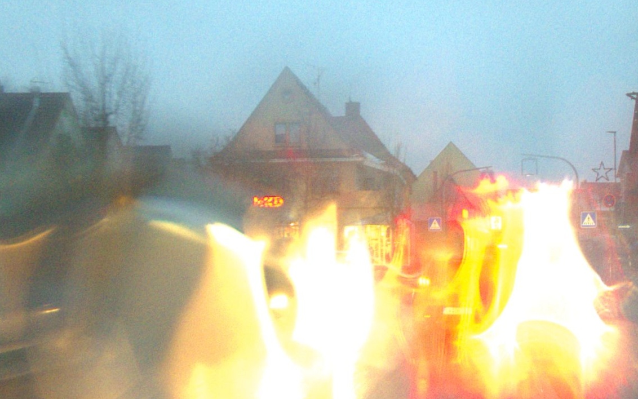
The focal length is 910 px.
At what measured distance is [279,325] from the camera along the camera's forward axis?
15247 millimetres

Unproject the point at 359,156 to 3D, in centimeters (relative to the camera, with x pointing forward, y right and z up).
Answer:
(6022, 271, 272)

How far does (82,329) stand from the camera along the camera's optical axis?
14.5m

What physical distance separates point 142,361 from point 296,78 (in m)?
44.2

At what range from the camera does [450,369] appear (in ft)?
50.6

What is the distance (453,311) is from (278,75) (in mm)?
47523

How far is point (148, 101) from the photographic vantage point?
57.5 ft

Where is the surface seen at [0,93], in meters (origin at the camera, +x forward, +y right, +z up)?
(59.13, -20.02, 6.32)

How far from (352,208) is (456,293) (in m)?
44.8

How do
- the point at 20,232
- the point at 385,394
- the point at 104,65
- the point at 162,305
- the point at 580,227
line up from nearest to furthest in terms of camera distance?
the point at 385,394 → the point at 104,65 → the point at 162,305 → the point at 580,227 → the point at 20,232

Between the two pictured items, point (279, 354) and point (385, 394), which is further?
point (279, 354)

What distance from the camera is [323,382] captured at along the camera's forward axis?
10.6m

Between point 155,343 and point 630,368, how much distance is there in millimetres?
10817

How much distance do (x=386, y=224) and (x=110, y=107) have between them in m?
37.1

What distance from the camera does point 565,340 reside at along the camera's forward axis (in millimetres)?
15026

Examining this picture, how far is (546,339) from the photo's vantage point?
15087 mm

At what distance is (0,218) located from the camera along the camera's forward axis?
2132 inches

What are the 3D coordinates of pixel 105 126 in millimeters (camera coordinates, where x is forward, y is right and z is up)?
(16842, -3856, 1247)

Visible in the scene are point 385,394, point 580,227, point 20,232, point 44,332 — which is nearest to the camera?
point 385,394

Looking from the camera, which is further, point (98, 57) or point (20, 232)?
point (20, 232)

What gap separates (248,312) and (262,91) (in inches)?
1867

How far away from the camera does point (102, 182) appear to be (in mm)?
17155
